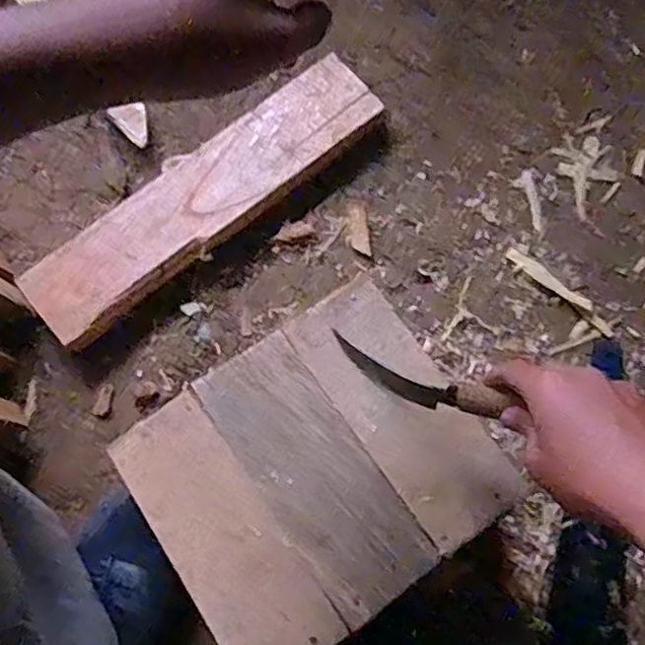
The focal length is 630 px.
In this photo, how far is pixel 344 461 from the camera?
51.9 centimetres

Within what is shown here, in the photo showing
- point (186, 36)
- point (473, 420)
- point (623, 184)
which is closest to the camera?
point (186, 36)

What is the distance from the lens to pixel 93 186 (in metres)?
0.713

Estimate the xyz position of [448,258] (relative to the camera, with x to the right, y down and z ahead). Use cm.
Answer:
(13.5, -6.8, 67.3)

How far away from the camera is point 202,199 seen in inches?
25.78

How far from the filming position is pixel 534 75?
73.5 centimetres

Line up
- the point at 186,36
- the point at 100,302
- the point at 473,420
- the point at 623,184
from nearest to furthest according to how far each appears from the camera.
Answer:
the point at 186,36 < the point at 473,420 < the point at 100,302 < the point at 623,184

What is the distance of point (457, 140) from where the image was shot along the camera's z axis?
2.348 feet

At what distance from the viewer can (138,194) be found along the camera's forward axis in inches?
26.07

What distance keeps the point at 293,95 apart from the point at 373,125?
0.308 ft

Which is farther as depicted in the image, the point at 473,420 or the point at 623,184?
the point at 623,184

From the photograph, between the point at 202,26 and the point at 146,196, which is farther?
the point at 146,196

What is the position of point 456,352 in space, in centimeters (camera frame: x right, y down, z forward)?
(13.9, 3.1, 64.8)

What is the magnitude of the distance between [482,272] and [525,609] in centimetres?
33.5

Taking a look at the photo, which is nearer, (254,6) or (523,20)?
(254,6)

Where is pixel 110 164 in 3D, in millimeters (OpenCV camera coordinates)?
(-241, -180, 713)

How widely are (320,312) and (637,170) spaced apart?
16.62 inches

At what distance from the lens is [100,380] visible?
640 mm

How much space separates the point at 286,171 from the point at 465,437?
331 mm

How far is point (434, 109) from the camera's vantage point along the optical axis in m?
0.723

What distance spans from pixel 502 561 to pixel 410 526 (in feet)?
0.550

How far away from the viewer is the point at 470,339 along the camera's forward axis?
653 mm

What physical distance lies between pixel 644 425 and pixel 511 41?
0.564 metres
